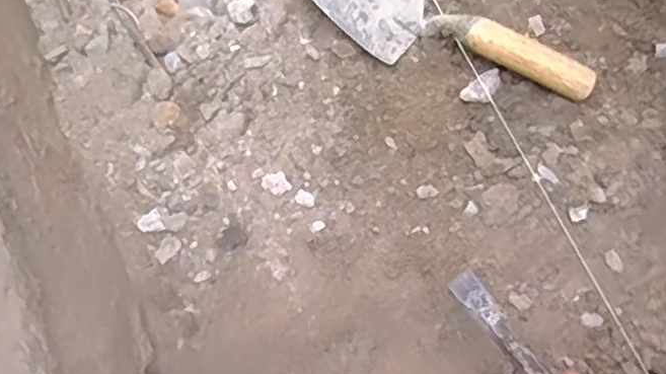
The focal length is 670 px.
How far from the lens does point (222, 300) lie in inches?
22.50

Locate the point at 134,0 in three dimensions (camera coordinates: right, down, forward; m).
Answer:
(-0.180, -0.172, 0.625)

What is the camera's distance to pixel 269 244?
575 mm

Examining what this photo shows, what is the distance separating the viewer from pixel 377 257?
22.36 inches

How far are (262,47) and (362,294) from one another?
0.761ft

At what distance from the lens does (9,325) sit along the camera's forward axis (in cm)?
39.9

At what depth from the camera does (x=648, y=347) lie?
0.517 metres

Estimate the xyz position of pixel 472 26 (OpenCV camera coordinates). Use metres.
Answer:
(0.119, -0.135, 0.546)

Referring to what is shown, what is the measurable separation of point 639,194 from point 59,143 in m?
0.483

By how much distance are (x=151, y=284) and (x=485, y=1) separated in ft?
1.268

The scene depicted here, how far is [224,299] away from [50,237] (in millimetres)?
152

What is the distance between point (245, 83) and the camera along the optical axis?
0.593 metres

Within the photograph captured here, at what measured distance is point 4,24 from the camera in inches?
22.82

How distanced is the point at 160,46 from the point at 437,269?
0.312 m

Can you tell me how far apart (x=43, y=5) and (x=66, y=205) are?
22.2 cm

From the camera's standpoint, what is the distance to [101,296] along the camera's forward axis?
19.84 inches

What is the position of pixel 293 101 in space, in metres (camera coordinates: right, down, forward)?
(-0.033, -0.077, 0.600)

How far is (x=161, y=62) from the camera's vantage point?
0.596 m
